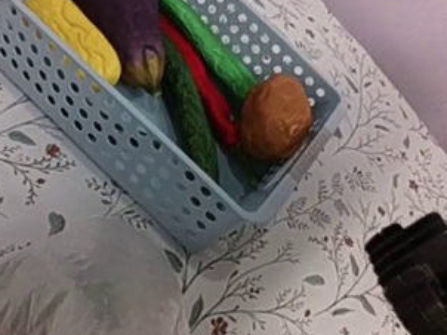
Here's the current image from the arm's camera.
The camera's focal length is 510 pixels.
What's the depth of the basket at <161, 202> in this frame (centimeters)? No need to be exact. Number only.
37
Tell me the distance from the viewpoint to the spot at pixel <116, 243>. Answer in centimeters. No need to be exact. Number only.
36
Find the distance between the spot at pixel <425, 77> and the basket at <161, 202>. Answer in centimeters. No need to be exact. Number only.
58
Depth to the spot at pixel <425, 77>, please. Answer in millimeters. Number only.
772
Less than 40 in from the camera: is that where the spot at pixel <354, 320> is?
yes
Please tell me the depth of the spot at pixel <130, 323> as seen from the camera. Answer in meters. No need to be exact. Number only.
0.33
